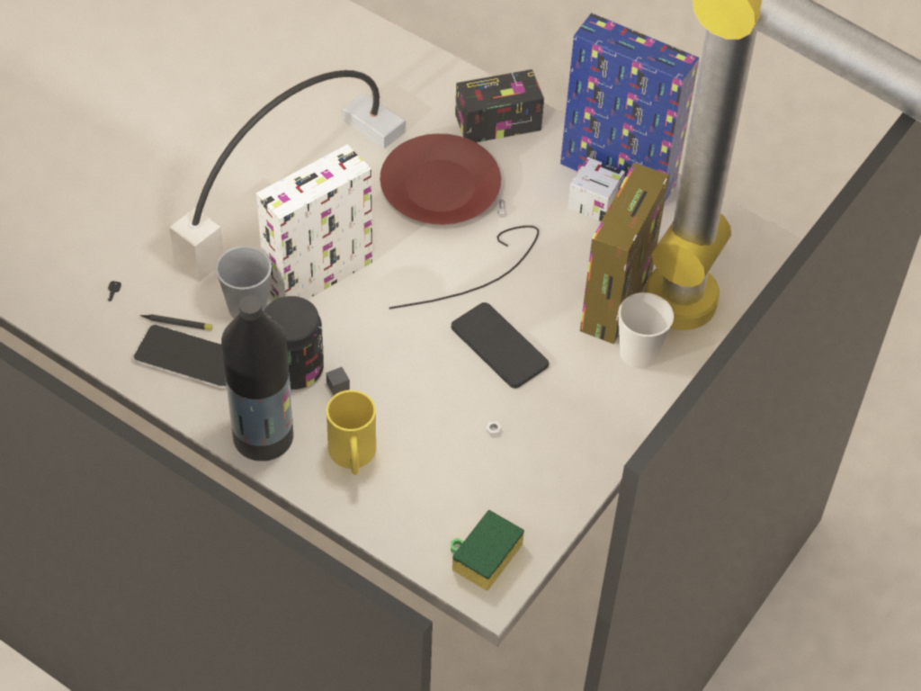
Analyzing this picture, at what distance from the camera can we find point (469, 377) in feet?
9.227

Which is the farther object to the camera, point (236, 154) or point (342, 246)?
point (236, 154)

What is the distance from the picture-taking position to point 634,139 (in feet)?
9.632

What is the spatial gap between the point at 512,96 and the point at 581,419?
1.933 feet

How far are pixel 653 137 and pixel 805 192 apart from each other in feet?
3.817

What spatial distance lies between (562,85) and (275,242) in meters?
1.534

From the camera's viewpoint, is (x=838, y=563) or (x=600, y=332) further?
(x=838, y=563)

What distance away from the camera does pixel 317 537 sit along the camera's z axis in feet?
11.332

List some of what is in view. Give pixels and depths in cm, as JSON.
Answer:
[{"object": "bottle", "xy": [257, 382], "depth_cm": 255.8}]

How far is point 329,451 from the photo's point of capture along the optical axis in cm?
271.1

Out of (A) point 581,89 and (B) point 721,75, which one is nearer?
(B) point 721,75

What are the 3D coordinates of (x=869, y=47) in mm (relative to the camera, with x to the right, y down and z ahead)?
(506, -369, 2339)

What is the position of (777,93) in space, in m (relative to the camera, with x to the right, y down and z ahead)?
(0.698, -0.555, 4.160)

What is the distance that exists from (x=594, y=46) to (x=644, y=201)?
0.266 meters

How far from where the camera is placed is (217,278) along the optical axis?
9.548 feet

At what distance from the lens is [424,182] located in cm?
303.4

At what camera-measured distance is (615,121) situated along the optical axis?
292.7cm

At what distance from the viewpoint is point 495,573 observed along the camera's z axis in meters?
2.585
